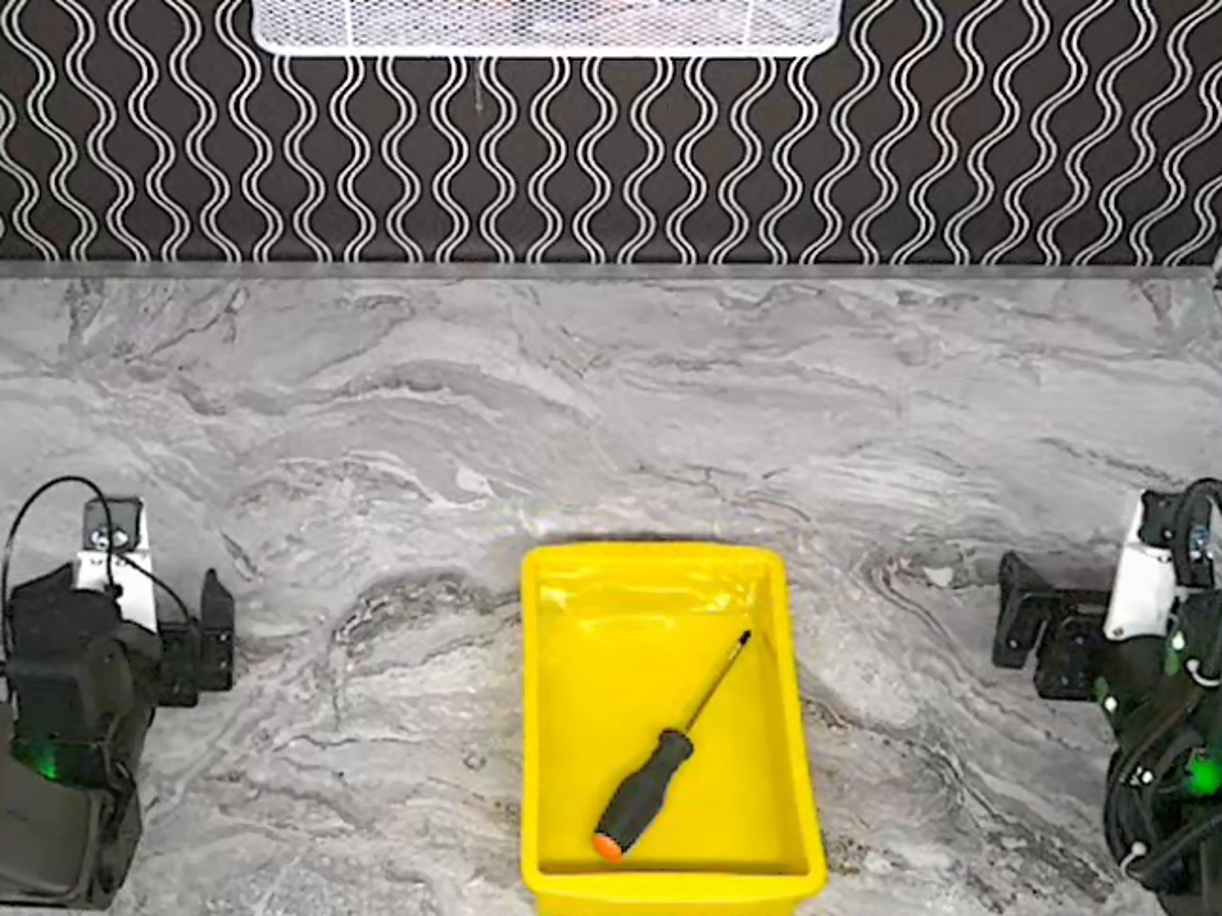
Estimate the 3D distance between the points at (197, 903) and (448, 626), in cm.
25.3
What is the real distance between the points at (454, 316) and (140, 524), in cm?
41.9
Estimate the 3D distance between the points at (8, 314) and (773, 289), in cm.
65.8
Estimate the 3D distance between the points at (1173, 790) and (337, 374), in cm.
68.3
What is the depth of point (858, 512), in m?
1.080
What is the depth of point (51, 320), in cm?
119.9
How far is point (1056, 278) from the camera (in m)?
1.230
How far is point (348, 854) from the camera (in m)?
0.909
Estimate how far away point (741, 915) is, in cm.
88.0
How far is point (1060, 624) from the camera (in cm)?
83.6
